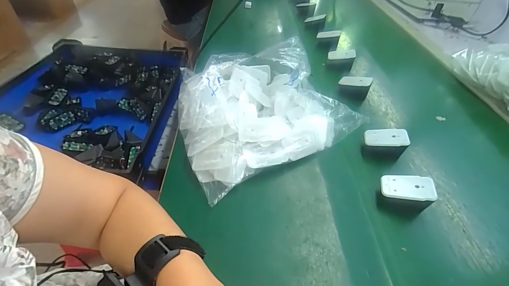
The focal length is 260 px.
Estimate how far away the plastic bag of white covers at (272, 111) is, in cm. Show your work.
Edge pixels: (207, 200), (367, 119)
Real size ≈ 32.9 cm
Size in pixels = √((367 - 207)² + (200 - 119)²) = 179 px
Depth = focal length × real size / size in pixels = 260 × 32.9 / 179 = 47.8 cm
